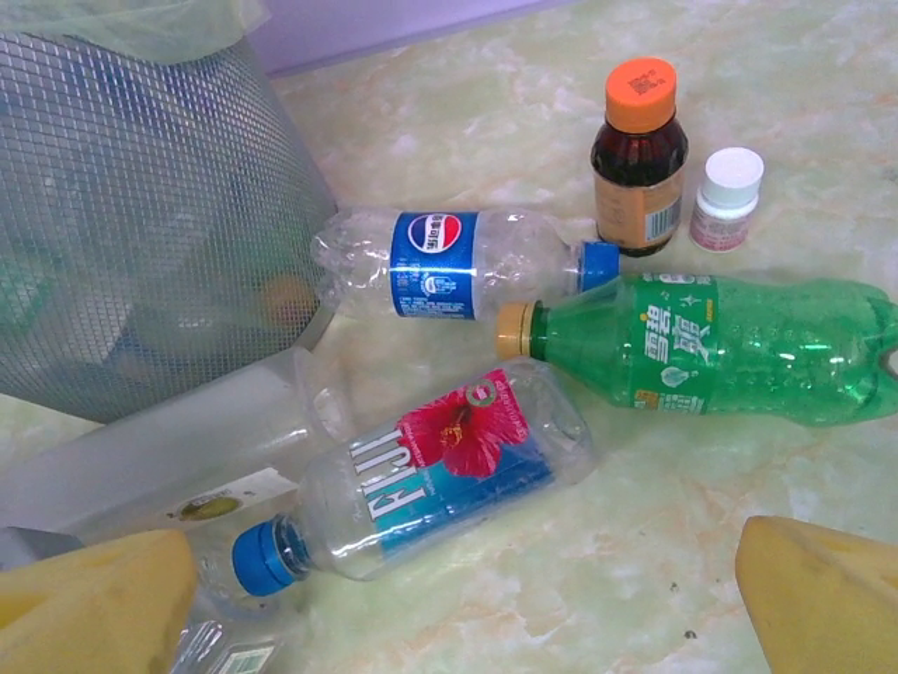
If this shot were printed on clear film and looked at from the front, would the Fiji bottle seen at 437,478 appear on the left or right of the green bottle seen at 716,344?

left

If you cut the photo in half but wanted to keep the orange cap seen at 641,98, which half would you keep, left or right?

right

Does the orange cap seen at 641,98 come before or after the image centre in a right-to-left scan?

before

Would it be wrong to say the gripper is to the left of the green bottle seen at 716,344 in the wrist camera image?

no

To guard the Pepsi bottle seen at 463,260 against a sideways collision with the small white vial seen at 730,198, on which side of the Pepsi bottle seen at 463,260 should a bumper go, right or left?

right

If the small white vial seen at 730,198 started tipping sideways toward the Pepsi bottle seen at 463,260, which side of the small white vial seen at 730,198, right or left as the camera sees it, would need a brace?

left

